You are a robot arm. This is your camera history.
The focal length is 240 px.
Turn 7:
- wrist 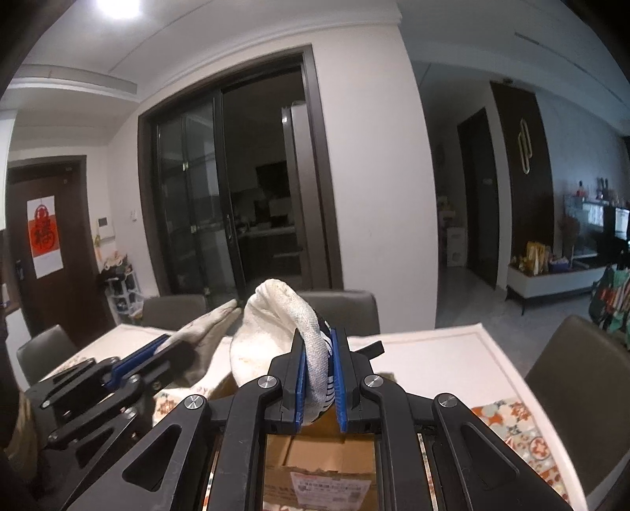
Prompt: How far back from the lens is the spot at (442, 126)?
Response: 280 cm

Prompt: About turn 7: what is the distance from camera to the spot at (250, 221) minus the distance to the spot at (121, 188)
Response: 215 cm

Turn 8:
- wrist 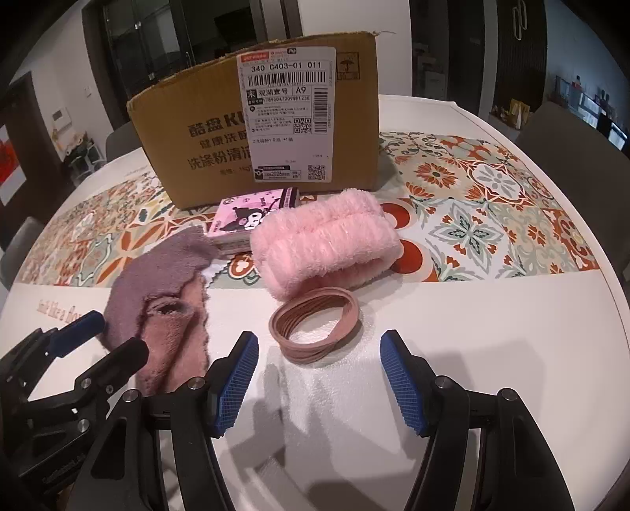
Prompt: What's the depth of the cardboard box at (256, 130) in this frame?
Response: 17 cm

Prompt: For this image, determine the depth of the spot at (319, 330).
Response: 15 cm

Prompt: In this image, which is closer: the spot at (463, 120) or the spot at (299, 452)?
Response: The spot at (299, 452)

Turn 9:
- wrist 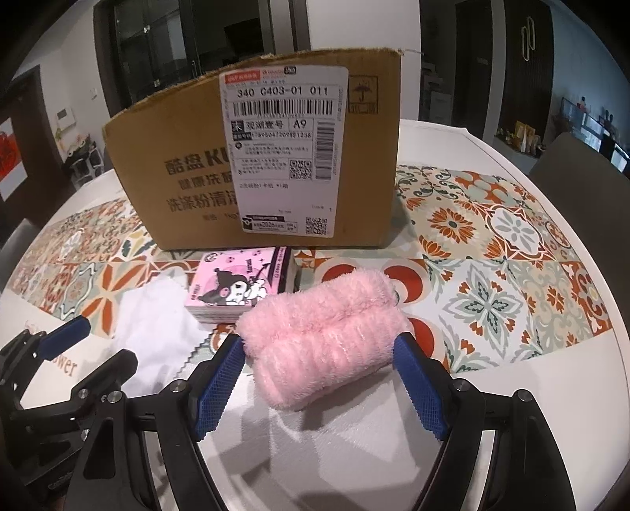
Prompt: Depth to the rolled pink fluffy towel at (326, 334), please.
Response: 10 cm

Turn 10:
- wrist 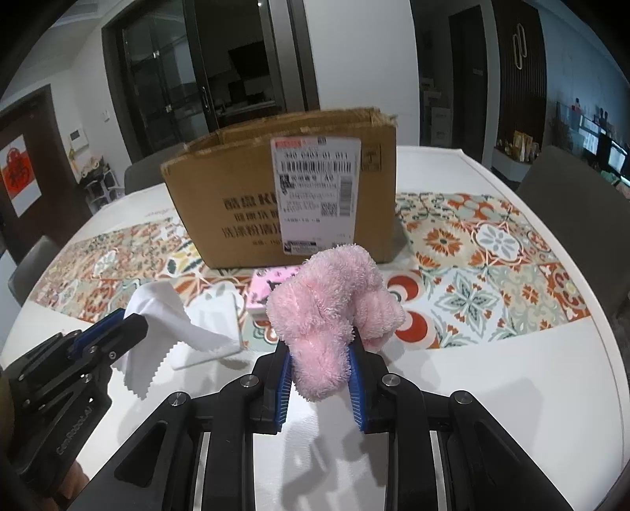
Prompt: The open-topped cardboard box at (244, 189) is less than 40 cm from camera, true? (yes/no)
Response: Yes

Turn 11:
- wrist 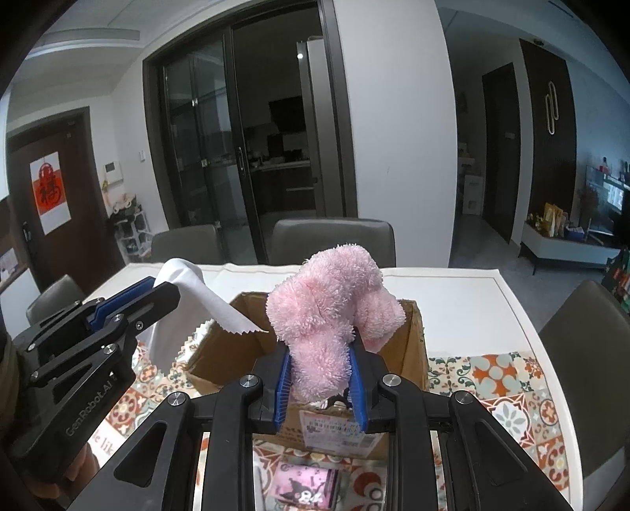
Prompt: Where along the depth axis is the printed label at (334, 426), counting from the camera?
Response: 17 cm

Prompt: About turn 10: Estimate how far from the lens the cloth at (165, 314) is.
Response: 14 cm

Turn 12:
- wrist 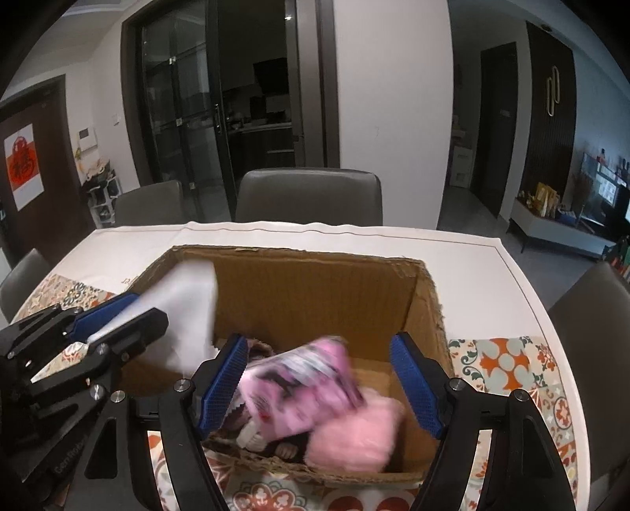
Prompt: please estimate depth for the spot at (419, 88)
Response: 86 cm

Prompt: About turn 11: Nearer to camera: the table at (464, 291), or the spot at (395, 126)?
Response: The table at (464, 291)

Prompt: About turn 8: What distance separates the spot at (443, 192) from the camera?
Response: 22 cm

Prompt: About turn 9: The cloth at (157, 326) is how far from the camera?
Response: 16 cm

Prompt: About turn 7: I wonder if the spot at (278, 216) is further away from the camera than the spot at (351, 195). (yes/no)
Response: Yes

